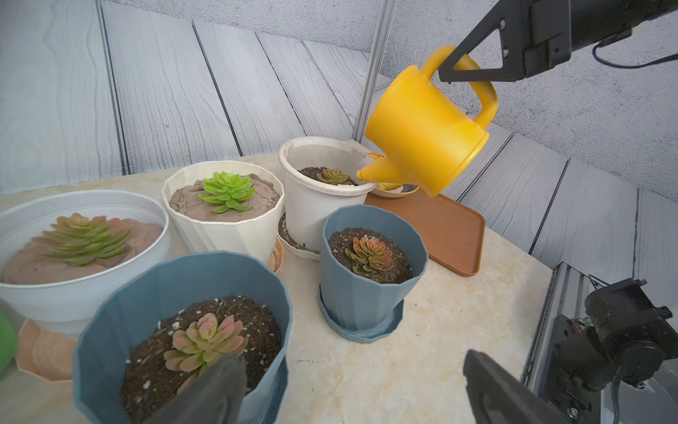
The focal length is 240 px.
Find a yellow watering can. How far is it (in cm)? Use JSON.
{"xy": [427, 136], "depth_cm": 26.3}
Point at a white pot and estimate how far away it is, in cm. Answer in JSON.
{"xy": [314, 198], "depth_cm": 34.8}
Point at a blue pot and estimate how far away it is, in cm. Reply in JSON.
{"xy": [198, 277], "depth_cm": 22.4}
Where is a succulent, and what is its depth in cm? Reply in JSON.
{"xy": [83, 239], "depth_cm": 21.3}
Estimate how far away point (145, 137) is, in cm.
46.0
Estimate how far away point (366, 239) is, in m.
0.325
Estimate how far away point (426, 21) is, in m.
0.647
